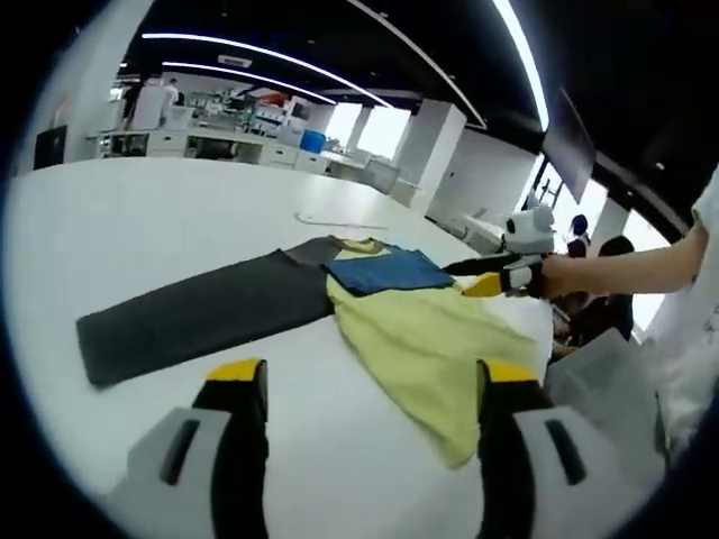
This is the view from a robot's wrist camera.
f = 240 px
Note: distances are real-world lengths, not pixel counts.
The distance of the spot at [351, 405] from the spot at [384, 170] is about 117.5 inches.
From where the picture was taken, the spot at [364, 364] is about 9.4 inches away.
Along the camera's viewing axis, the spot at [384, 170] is 112.6 inches out.
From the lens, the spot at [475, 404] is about 8.9 inches away.
